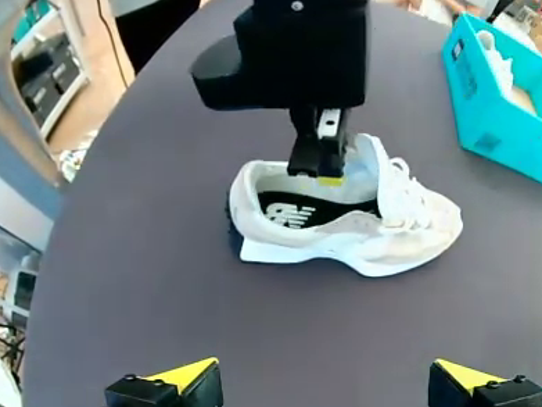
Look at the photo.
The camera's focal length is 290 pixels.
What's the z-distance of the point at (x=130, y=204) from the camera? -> 392 millimetres.
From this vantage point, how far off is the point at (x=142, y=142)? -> 444 millimetres.
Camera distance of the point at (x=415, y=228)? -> 291 millimetres.
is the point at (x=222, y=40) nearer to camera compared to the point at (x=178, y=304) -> Yes.
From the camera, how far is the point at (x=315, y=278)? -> 337 millimetres.
